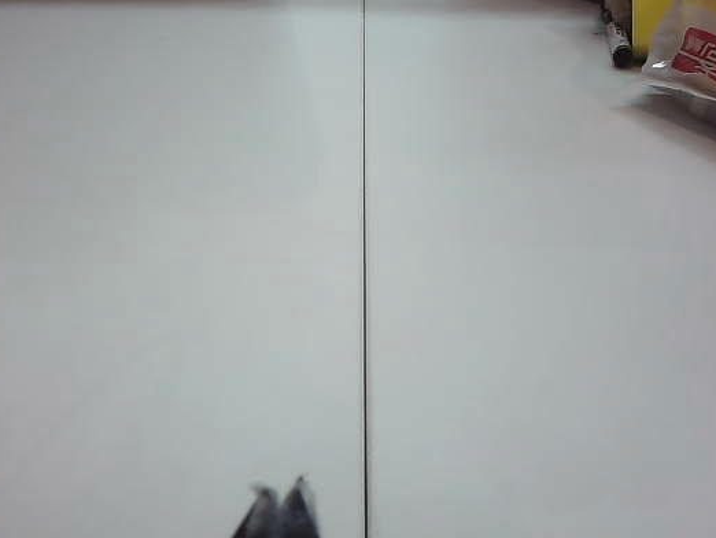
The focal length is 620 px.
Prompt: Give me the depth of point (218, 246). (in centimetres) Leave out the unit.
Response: 33

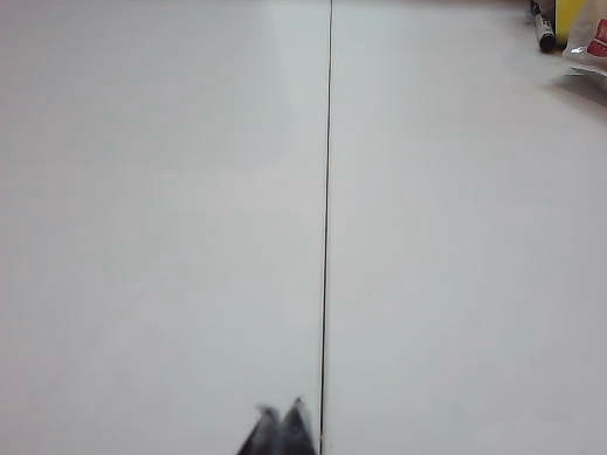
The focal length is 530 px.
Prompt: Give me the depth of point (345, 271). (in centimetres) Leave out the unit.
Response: 28

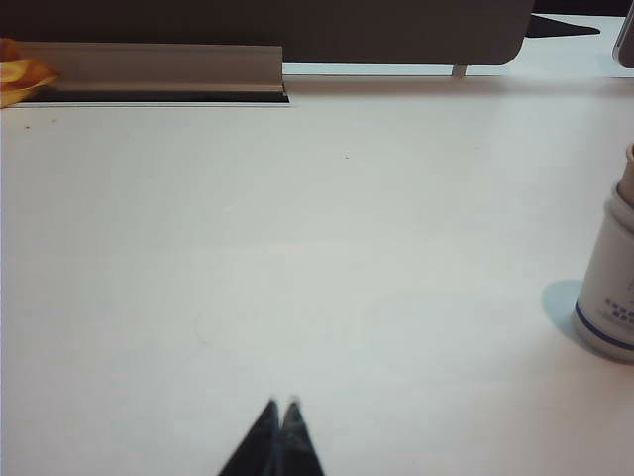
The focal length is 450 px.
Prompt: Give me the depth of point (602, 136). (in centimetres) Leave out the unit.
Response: 60

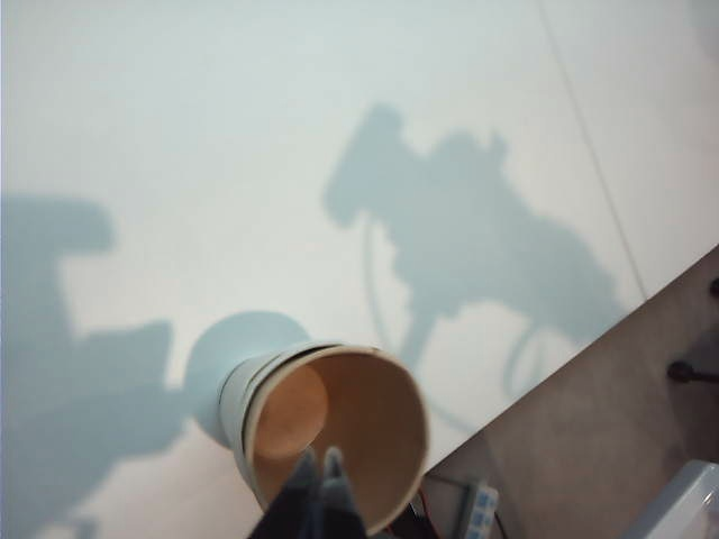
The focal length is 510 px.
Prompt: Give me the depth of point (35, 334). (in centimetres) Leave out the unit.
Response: 26

